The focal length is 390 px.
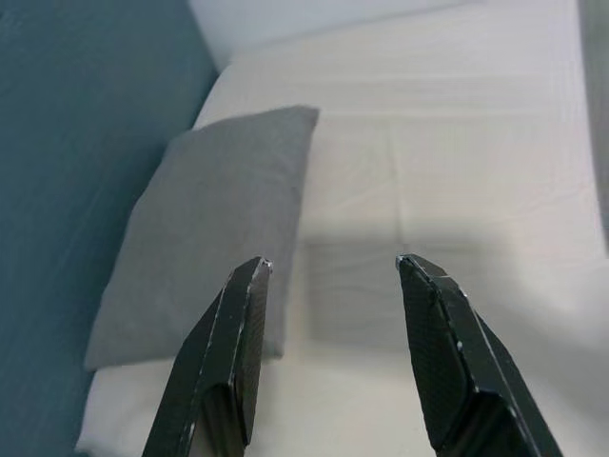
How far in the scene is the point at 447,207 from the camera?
1.628 feet

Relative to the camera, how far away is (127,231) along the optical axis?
1.578 feet

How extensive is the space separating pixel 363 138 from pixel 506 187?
0.742 ft

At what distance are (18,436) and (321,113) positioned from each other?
603 mm

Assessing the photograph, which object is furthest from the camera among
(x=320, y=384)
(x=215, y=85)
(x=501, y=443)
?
(x=215, y=85)

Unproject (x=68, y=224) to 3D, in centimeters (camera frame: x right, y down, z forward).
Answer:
(-29.1, -0.7, 47.6)

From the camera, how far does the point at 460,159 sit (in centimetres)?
54.2

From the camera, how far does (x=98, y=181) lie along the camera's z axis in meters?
0.526

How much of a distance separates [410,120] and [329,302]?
0.335 meters

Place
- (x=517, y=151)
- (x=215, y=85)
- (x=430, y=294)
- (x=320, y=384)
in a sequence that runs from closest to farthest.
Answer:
1. (x=430, y=294)
2. (x=320, y=384)
3. (x=517, y=151)
4. (x=215, y=85)

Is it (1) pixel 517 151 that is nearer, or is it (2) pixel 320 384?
(2) pixel 320 384

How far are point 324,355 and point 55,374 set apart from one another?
0.308 meters

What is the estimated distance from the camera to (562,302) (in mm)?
387

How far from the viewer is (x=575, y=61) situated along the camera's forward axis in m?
0.615

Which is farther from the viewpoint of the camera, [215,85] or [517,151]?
[215,85]

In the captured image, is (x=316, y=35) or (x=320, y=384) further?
(x=316, y=35)

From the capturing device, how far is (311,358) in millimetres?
427

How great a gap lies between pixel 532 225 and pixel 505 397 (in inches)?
17.59

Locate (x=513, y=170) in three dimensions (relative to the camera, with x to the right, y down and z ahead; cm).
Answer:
(26.5, -7.7, 50.6)

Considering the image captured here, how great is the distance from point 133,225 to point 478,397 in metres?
0.480

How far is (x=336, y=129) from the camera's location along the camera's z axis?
65.8 centimetres

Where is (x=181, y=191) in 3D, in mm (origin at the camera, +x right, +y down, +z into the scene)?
(-158, -48, 489)

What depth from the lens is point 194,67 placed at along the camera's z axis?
808 mm
